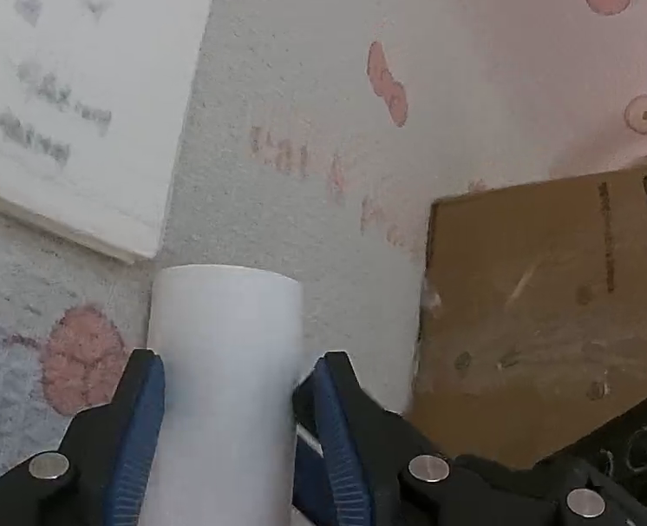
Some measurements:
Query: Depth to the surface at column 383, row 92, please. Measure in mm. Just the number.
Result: 312
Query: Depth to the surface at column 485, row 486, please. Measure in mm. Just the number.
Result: 80
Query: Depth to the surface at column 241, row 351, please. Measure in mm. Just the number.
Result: 124
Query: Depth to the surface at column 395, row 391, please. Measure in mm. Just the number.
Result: 295
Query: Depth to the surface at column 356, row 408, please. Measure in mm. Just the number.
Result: 104
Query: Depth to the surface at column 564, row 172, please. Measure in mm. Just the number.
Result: 622
